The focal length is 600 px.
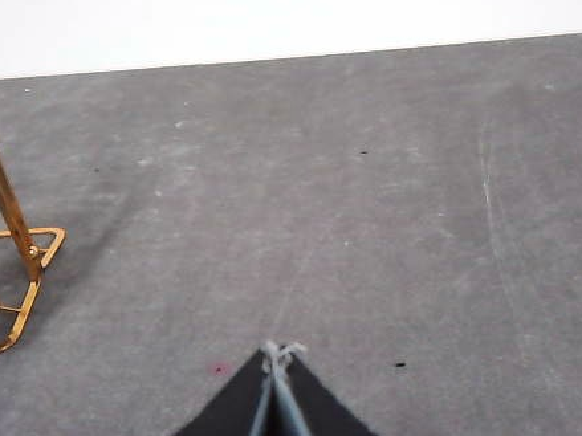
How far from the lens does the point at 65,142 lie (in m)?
0.552

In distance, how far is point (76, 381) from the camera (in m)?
0.292

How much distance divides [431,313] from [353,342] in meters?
0.047

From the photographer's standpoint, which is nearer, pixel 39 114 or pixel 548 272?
pixel 548 272

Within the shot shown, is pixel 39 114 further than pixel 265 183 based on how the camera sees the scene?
Yes

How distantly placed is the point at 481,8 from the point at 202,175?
0.431 meters

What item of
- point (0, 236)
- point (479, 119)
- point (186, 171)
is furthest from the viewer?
point (479, 119)

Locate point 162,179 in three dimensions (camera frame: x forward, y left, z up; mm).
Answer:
(474, 102, 30)

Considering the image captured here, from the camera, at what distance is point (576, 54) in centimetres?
65.6

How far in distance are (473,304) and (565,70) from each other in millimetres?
395

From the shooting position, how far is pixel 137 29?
0.716 metres

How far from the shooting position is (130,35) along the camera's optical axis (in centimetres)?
71.9

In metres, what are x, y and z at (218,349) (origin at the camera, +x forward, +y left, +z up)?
(0.305, 0.038, -0.068)

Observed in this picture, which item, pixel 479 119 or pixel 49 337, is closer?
pixel 49 337

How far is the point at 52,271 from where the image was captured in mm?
375

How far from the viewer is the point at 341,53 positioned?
2.400 feet

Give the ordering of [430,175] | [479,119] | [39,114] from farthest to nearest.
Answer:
[39,114] → [479,119] → [430,175]

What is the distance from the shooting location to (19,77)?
737 millimetres

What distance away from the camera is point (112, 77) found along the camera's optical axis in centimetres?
71.0

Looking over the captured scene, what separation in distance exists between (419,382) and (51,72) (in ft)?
2.079

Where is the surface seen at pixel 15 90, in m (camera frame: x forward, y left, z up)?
(0.691, 0.316, 0.146)

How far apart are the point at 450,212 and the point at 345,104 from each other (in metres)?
0.219

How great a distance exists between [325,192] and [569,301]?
182 millimetres
